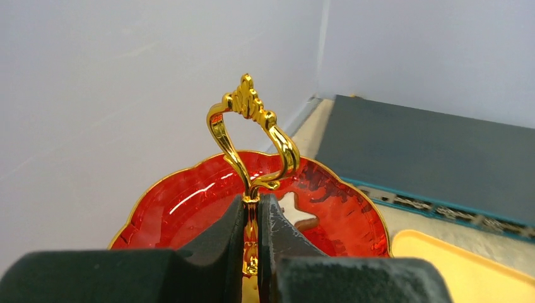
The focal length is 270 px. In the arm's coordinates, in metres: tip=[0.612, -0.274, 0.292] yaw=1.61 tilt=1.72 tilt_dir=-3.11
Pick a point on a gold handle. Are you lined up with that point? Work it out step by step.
Gold handle: at (240, 102)
Spot straight below the gripper: (257, 199)
Gap right in the image ≈ -0.004 m
Gap up in the image ≈ 0.000 m
Image right, in the arm's axes = (cos(yaw), sin(yaw)) = (cos(1.61), sin(1.61)) = (-0.039, 0.999)
Image up, in the arm's axes = (-sin(yaw), cos(yaw)) = (-0.999, -0.039)
Move = gap right × image right + gap up × image up = -0.004 × (-0.039, 0.999) + 0.000 × (-0.999, -0.039) = (0.000, -0.004) m
New position = tip + move = (0.612, -0.274) + (0.000, -0.004) = (0.612, -0.278) m
Distance to move = √(0.000² + (-0.004)²) = 0.004 m
Lined up (within 0.02 m)? 0.004 < 0.02, so yes
